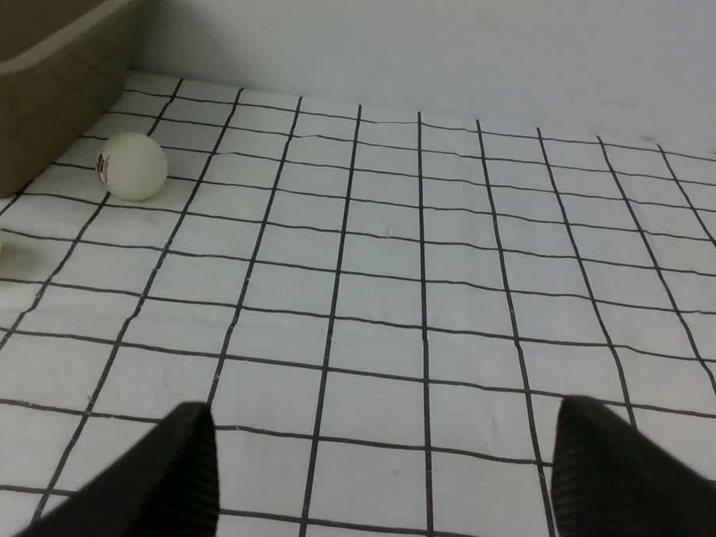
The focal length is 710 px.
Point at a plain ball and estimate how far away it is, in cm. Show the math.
Pixel: (133, 160)
Edges: (117, 197), (147, 136)
Size in pixels = √((147 - 117)² + (197 - 136)²) = 68 px
True size ≈ 3.9 cm
Distance = focal length · true size / size in pixels = 710 · 3.9 / 68 = 40.7 cm
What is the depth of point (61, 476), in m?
0.273
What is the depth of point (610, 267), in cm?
42.7
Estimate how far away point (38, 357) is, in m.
0.319
